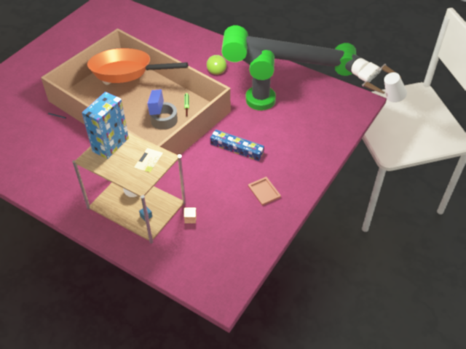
Prompt: Which lies at the greater depth: the cup located at [395, 88] or the card located at [148, 160]?
Response: The cup.

Prompt: So is the tray located at [264, 190] further from the camera than 3.5 ft, would you say?
Response: yep

Prompt: Which is further into the scene, the spot at [190, 130] or the spot at [110, 122]?
Response: The spot at [190, 130] is deeper.

Prompt: Tell me whether the spot at [6, 307] is closer to the camera than the spot at [125, 147].
Response: nope

Prompt: Estimate the camera's range to the spot at [255, 94]. Use feet. Round it.
Response: I'd estimate 7 ft.

